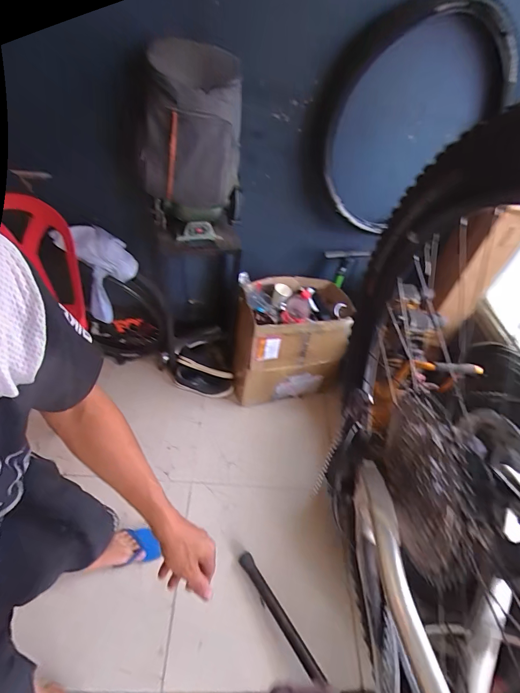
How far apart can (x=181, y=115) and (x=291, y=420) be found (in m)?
1.210

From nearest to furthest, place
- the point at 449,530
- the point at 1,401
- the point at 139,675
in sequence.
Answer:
the point at 1,401 → the point at 449,530 → the point at 139,675

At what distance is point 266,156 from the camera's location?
1.160 meters

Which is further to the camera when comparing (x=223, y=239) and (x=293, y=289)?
(x=293, y=289)

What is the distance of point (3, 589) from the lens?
1.687 feet

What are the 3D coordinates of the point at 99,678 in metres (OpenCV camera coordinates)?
(-0.451, 0.933, 0.975)

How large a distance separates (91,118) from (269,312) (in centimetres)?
98.2

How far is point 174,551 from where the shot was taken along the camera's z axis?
1.660ft

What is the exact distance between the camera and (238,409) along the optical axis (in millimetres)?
1598

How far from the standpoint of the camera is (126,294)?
1.414m

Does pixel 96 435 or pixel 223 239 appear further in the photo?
pixel 223 239

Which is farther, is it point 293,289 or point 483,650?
point 293,289

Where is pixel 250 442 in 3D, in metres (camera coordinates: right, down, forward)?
(-0.041, 0.414, 1.502)

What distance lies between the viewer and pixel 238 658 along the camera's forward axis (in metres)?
1.035

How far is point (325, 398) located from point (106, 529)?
107.4 cm

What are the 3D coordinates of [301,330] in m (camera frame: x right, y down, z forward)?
(0.155, -0.060, 1.314)

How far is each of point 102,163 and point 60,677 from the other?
170.5 centimetres

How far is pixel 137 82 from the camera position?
0.962 m

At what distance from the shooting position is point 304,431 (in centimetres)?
154.3

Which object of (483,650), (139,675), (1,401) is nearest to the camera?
(1,401)

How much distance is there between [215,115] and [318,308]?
0.769 m

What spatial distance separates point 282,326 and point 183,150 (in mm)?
660

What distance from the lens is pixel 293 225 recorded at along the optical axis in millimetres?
1299
